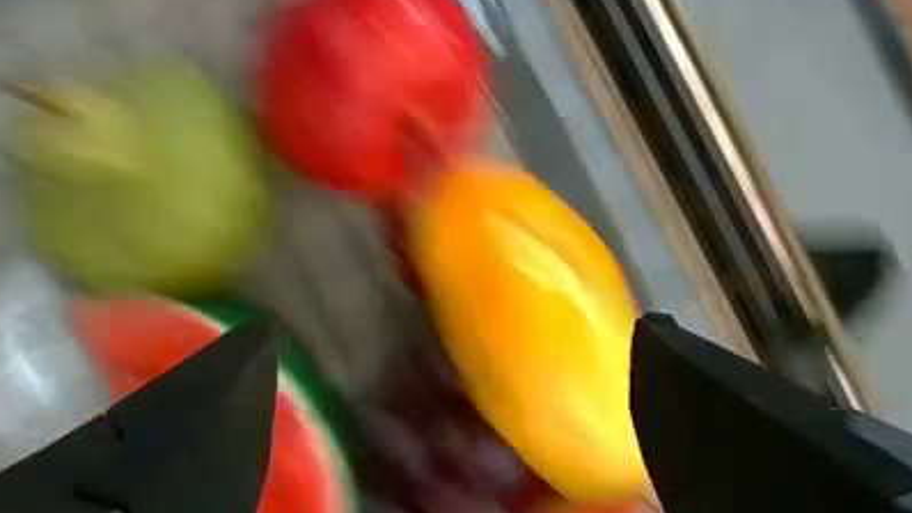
Assuming x increases rightward, does the green pear have a larger x-coordinate than the image's centre pixel?
No.

If objects were handed over in order from the top of the image to the bottom, which of the red fruit at (374, 51) or the green pear would be handed over last?
The green pear.

If the picture were reflected across its vertical centre line, is the green pear then to the right or left of the red fruit at (374, 51)?
Right.

Reading the photo row by row from the bottom, which of the green pear or the red fruit at (374, 51) would you reach first?
The green pear.

